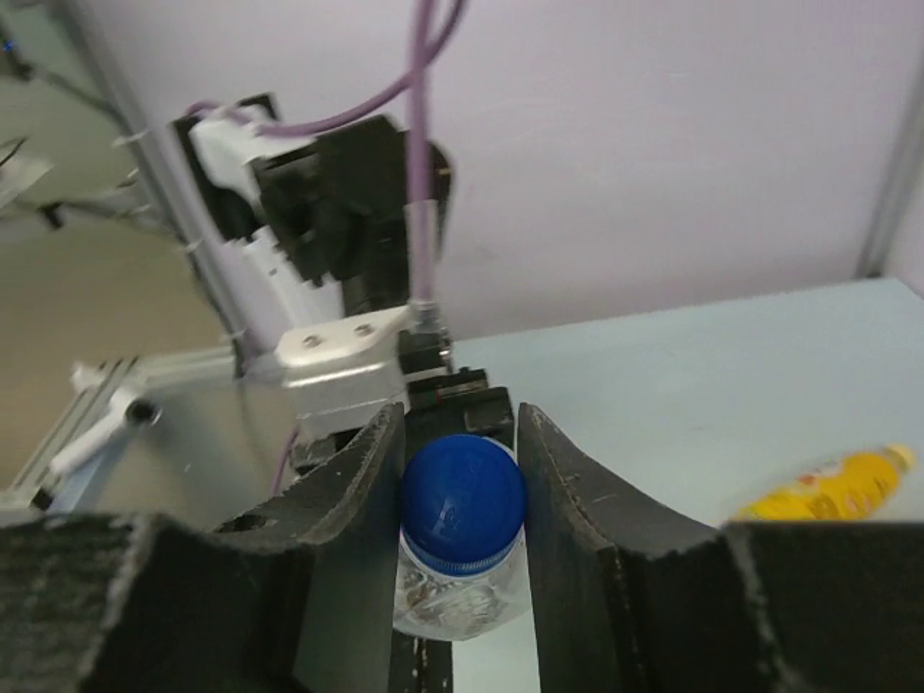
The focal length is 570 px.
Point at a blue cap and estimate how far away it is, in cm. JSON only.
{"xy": [464, 487], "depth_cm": 12.2}
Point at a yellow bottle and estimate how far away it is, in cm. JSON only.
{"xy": [855, 484], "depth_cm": 53.5}
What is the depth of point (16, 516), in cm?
73.7
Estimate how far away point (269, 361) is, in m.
0.931
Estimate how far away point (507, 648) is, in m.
0.521
